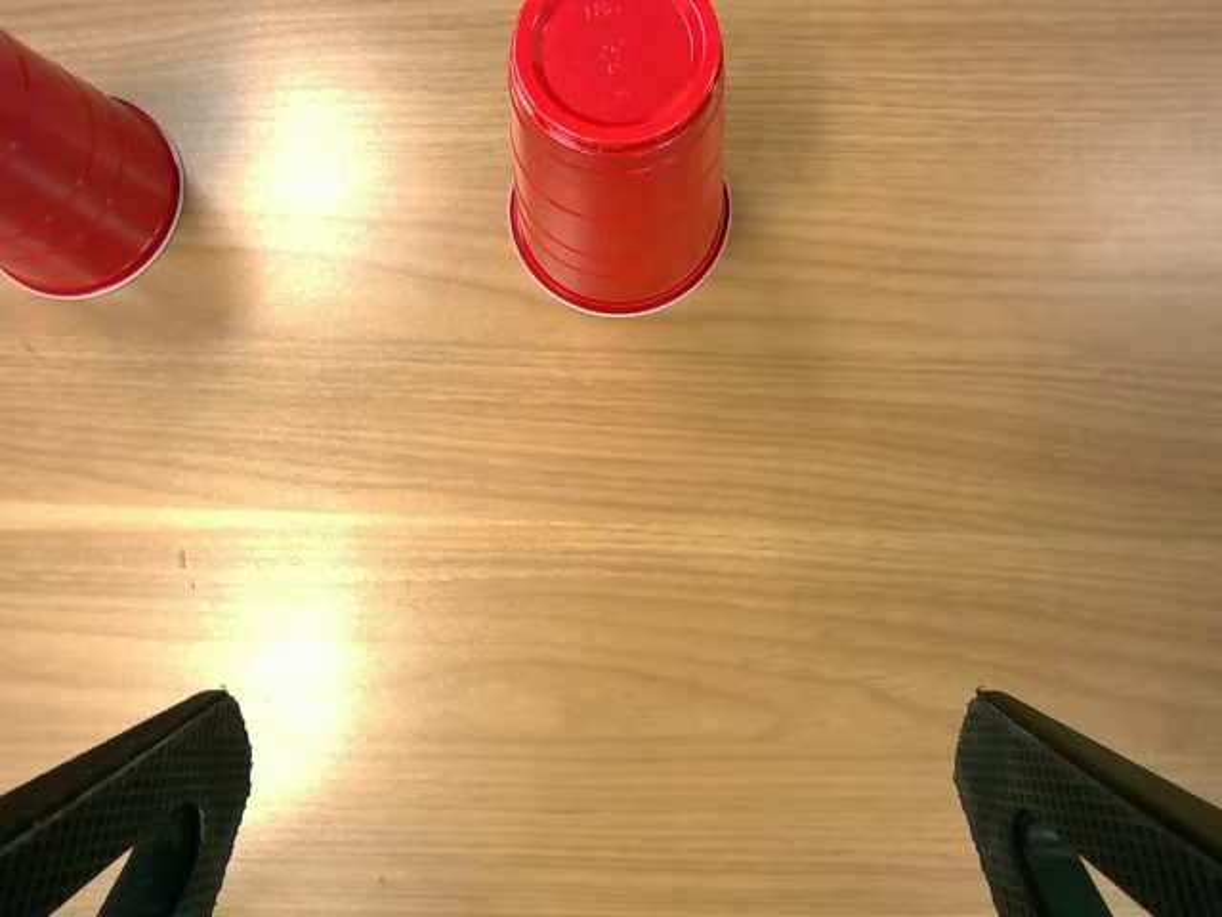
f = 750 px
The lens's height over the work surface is 32 centimeters.
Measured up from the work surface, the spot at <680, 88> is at 11 centimeters.
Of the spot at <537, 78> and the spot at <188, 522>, the spot at <188, 522> is lower.
